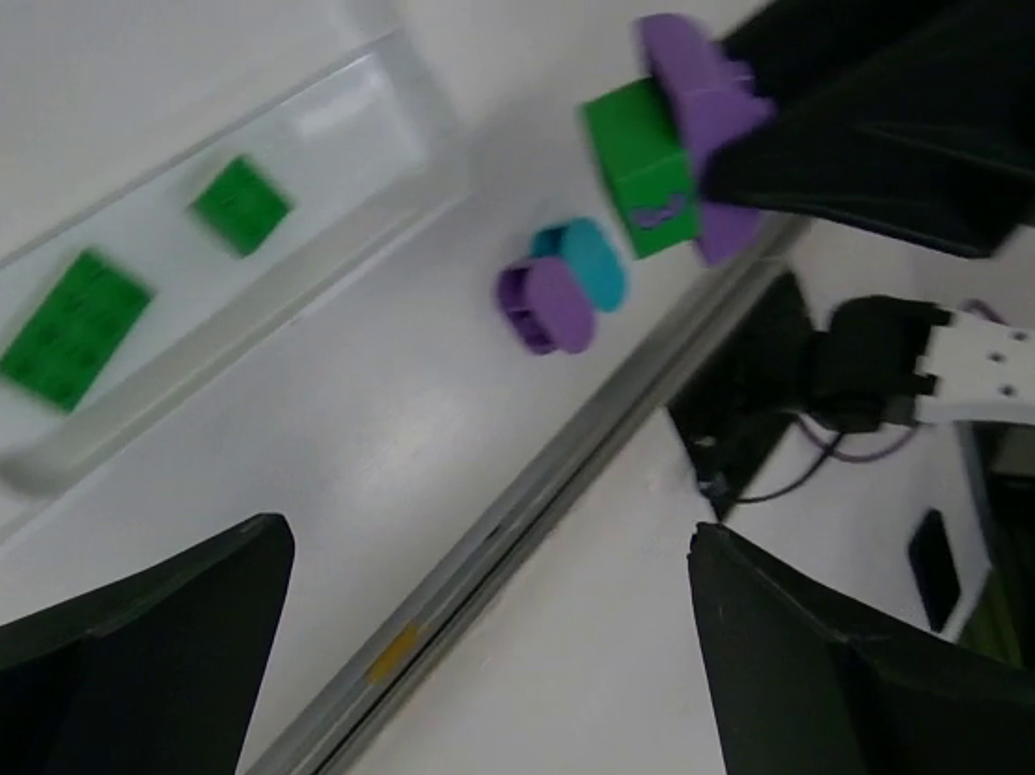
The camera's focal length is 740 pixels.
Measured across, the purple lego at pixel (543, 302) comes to 46 millimeters.
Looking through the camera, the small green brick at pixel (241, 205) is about 323 millimeters away.
